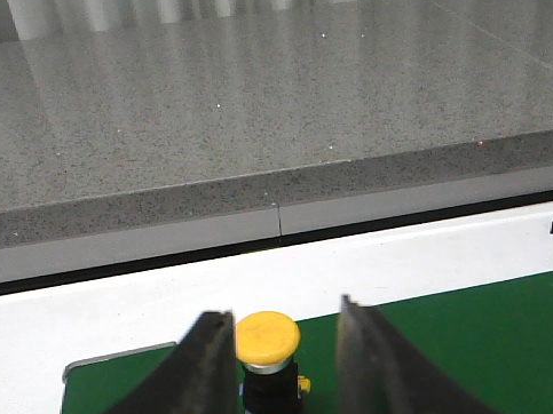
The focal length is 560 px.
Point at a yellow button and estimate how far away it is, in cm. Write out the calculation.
Position in the image: (266, 336)
Opposite edges: (267, 311), (267, 364)
Size in the image = 364 - 311 = 53 px
Physical size: about 2.9 cm
Distance from the camera = focal length * physical size / size in the image = 560 * 2.9 / 53 = 30.6 cm
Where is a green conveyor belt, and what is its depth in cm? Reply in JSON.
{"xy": [551, 345], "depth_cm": 37.4}
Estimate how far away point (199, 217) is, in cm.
57.7
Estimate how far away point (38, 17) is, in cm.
99.6
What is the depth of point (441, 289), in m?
0.53
